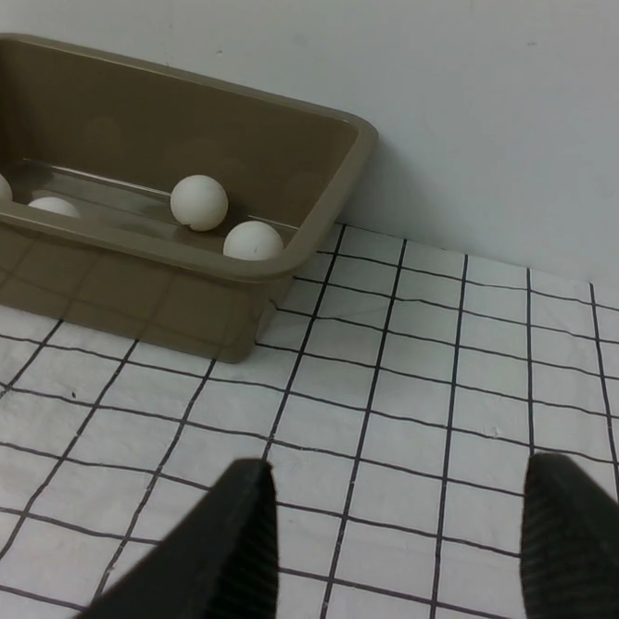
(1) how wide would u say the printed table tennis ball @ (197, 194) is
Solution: I'd estimate 40mm.
